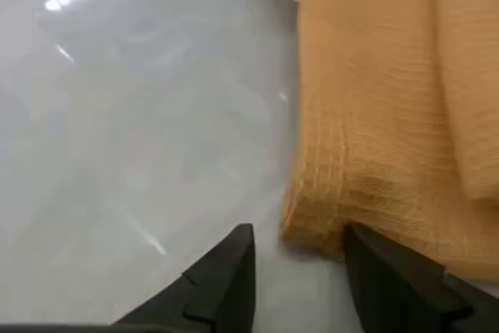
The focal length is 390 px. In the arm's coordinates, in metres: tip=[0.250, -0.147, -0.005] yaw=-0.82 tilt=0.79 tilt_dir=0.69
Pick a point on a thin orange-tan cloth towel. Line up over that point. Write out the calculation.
Thin orange-tan cloth towel: at (469, 149)
Spot straight below the gripper: (297, 245)
Gap right in the image ≈ 0.047 m
Gap up in the image ≈ 0.024 m
Image right, in the arm's axes = (cos(yaw), sin(yaw)) = (cos(-0.82), sin(-0.82)) = (0.682, -0.731)
Image up, in the arm's axes = (-sin(yaw), cos(yaw)) = (0.731, 0.682)
Move = gap right * image right + gap up * image up = 0.047 * (0.682, -0.731) + 0.024 * (0.731, 0.682) = (0.050, -0.018) m
Target = tip + move = (0.250, -0.147) + (0.050, -0.018) = (0.300, -0.165) m
Length of the move = sqrt(0.050^2 + (-0.018)^2) = 0.053 m
Lined up to begin with (within 0.02 m)? 0.053 >= 0.02, so no
